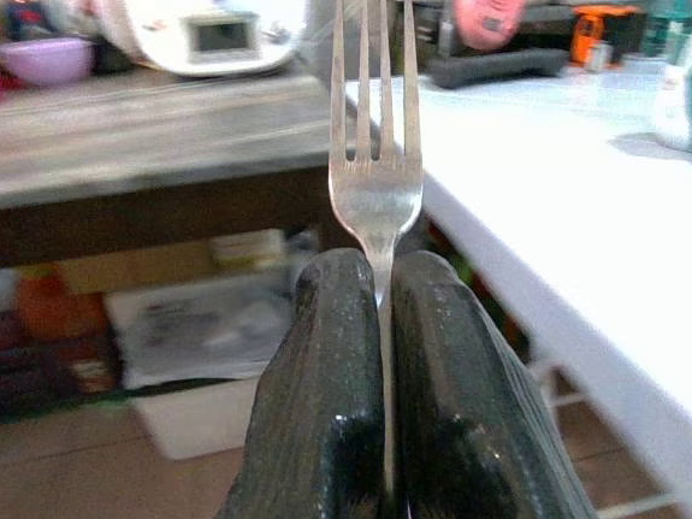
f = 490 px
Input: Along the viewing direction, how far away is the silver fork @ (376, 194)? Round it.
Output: About 5in from the camera.
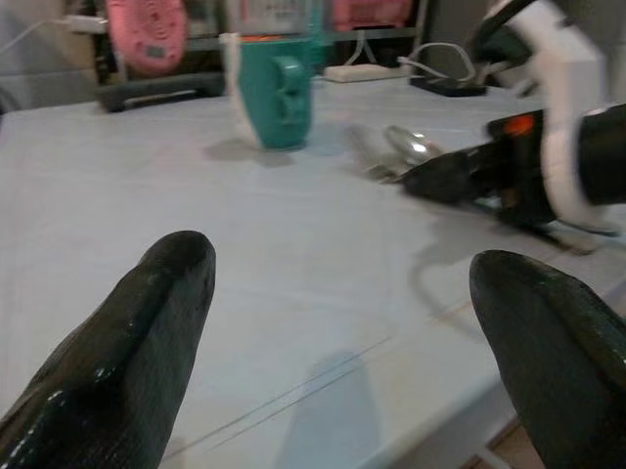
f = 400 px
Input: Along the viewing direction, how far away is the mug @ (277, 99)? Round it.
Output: About 13in from the camera.
